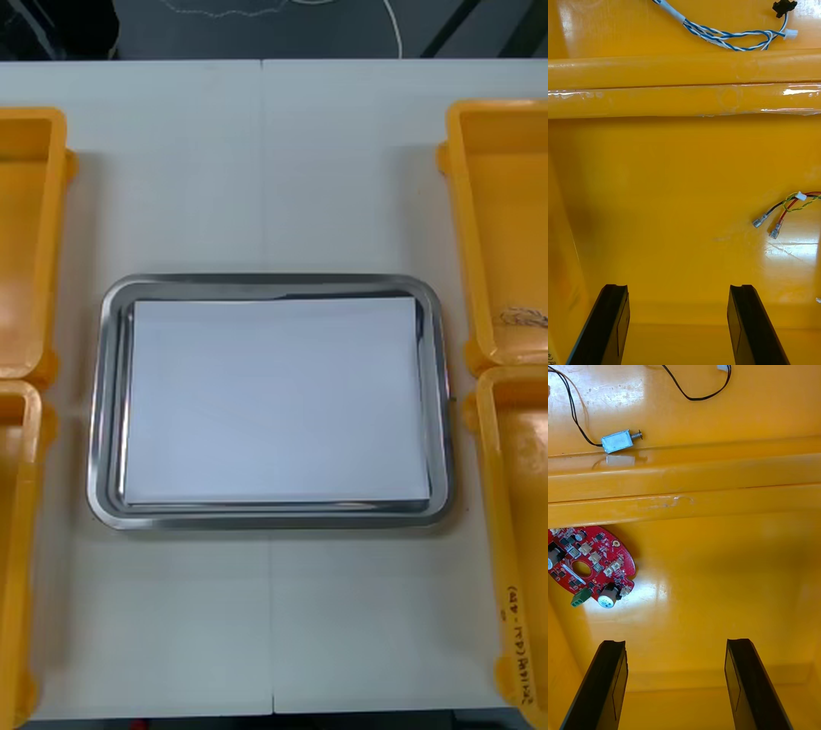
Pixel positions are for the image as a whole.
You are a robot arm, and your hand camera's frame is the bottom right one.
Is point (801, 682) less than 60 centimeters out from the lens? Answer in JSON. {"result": true}
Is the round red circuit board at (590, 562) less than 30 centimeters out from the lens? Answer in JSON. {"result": true}
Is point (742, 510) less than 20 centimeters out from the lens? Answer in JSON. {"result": true}
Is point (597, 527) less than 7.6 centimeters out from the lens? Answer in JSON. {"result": false}
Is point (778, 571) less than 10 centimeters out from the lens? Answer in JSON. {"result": false}
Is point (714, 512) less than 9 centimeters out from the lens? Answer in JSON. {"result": false}
